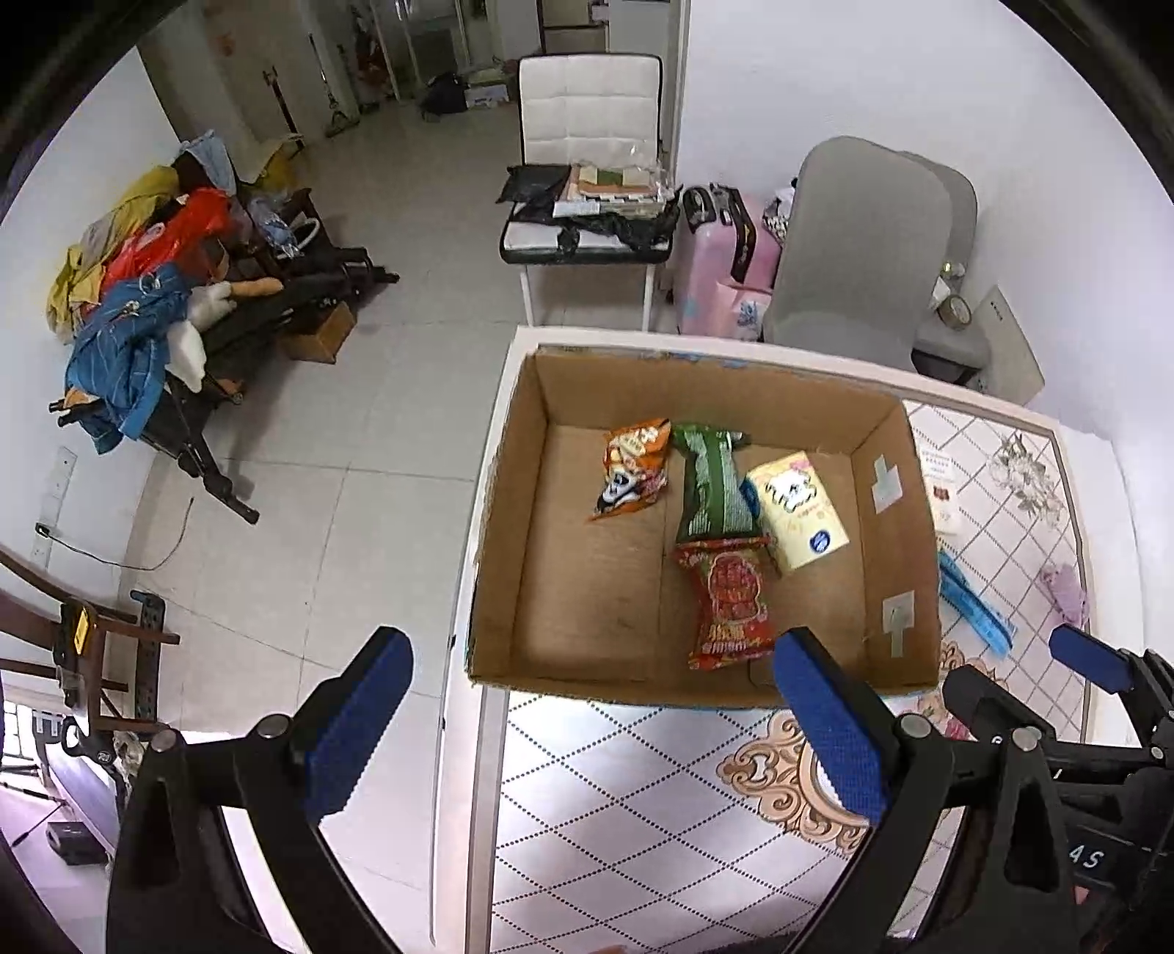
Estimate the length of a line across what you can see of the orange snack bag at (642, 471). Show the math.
Actual span ≈ 5.2 cm
Opposite edges: (604, 464), (666, 476)
Apparent span = √((666 − 604)² + (476 − 464)²) = 63 px
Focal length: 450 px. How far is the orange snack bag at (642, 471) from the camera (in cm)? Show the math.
Distance from the camera = focal length × actual span ÷ apparent span = 450 × 5.2 ÷ 63 = 37.1 cm
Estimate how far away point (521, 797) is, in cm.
31.9
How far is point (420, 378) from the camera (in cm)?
135.6
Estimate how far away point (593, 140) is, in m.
0.993
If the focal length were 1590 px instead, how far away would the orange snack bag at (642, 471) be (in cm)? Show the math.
Distance from the camera = focal length × actual span ÷ apparent span = 1590 × 5.2 ÷ 63 = 131.2 cm
